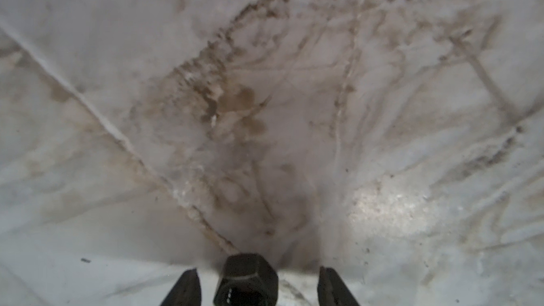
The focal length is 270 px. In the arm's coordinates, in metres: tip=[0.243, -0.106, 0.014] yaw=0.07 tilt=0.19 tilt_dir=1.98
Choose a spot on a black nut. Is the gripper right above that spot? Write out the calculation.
Black nut: pixel (246, 294)
Spot straight below the gripper: (259, 290)
Gap right in the picture ≈ -0.004 m
Gap up in the picture ≈ -0.004 m
Picture right, in the arm's axes = (cos(yaw), sin(yaw)) = (cos(0.07), sin(0.07)) = (0.998, 0.070)
Picture up, in the arm's axes = (-sin(yaw), cos(yaw)) = (-0.070, 0.998)
Move = gap right × picture right + gap up × picture up = -0.004 × (0.998, 0.070) + (-0.004) × (-0.070, 0.998) = (-0.004, -0.004) m
Target = tip + move = (0.243, -0.106) + (-0.004, -0.004) = (0.239, -0.110) m
Length of the move = √((-0.004)² + (-0.004)²) = 0.006 m
Lined up (within 0.02 m)? 0.006 < 0.02, so yes
